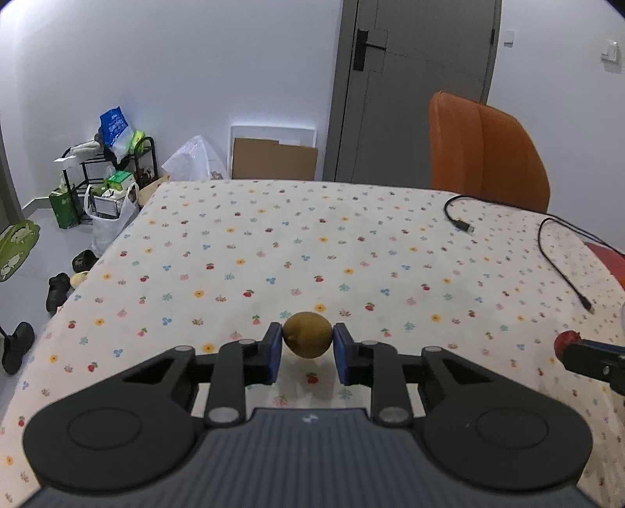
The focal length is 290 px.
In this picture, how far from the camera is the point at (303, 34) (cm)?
about 111.2 cm
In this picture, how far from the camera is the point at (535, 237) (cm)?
about 33.3 cm
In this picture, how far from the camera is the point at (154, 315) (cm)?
about 18.0 cm
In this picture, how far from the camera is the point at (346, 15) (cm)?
about 103.4 cm
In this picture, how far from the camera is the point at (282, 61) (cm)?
about 120.1 cm
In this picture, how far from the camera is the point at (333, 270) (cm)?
about 23.7 cm
